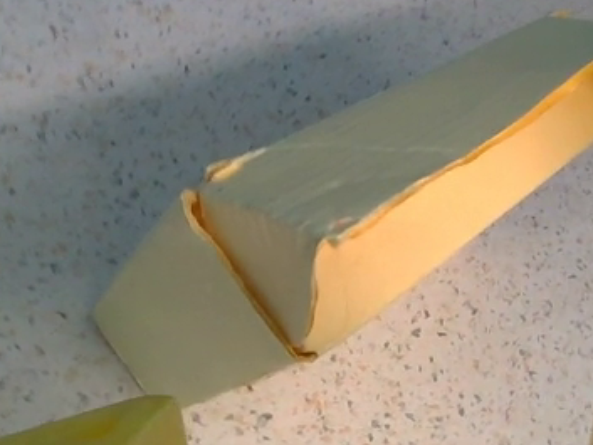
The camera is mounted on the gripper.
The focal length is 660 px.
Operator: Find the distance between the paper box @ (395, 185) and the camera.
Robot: 12.0 centimeters.
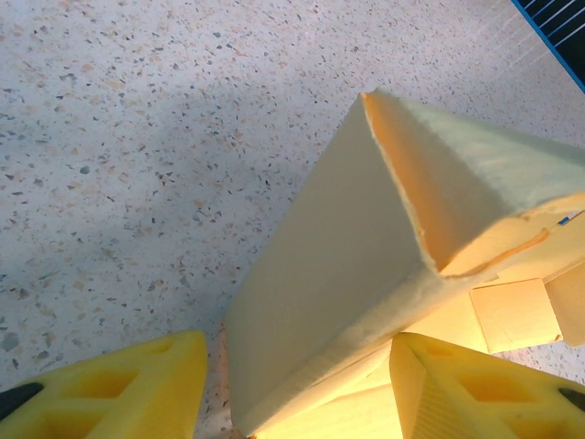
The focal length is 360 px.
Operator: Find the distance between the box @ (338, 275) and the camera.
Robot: 7.7 centimeters.
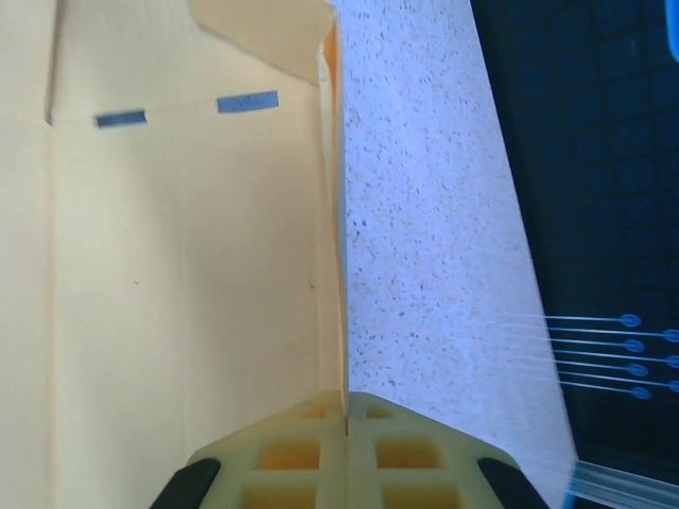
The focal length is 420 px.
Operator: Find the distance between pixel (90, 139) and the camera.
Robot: 16.0 centimeters.
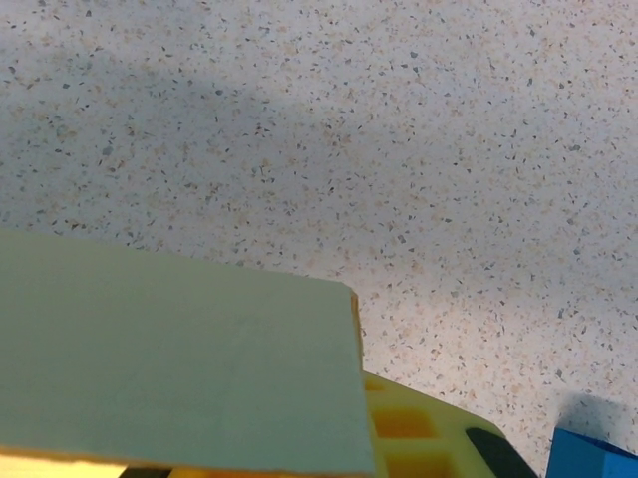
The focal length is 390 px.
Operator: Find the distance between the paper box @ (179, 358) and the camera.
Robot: 5.8 centimeters.
